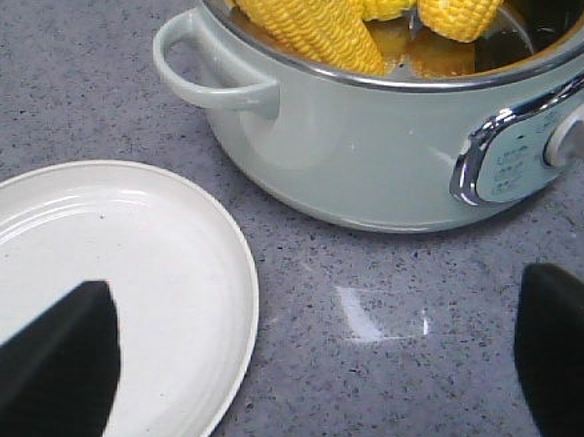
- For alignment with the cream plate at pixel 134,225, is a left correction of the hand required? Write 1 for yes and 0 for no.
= 1
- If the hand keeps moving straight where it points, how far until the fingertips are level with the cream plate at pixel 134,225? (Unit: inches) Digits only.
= 9.7
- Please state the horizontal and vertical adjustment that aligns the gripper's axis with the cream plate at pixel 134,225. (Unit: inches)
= 4.1 to the left, then 4.5 down
